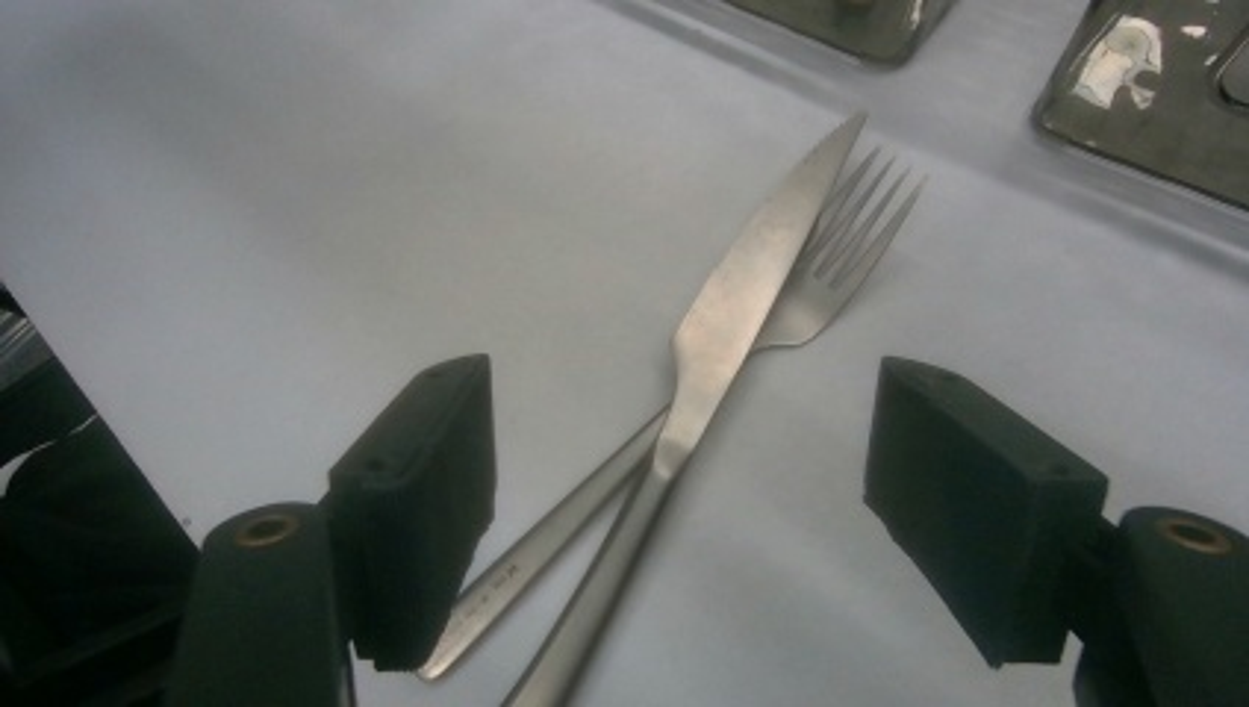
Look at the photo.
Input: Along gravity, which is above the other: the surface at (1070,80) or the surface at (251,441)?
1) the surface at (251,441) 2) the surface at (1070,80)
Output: 2
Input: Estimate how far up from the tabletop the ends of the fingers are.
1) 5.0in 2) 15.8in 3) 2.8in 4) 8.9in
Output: 3
